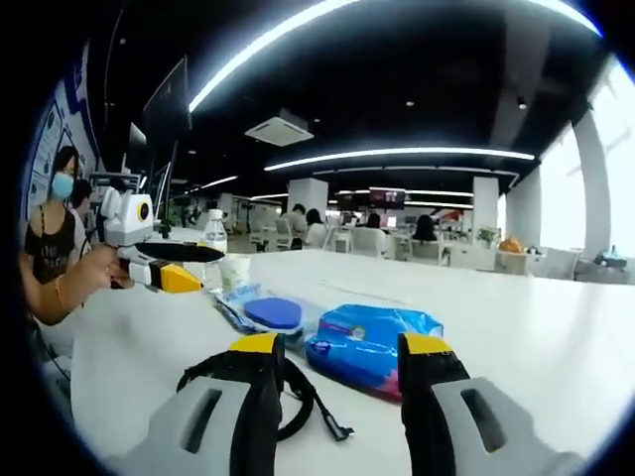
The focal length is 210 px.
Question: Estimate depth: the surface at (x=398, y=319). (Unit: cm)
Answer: 20.0 centimetres

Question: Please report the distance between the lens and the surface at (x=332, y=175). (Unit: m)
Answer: 5.329 metres

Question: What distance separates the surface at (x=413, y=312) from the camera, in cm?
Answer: 21.0 centimetres

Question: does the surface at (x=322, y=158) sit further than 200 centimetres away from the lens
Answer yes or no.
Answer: yes

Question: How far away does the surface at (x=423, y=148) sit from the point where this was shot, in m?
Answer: 3.695 metres

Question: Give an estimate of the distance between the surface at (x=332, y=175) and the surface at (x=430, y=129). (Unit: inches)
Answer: 110.2 inches

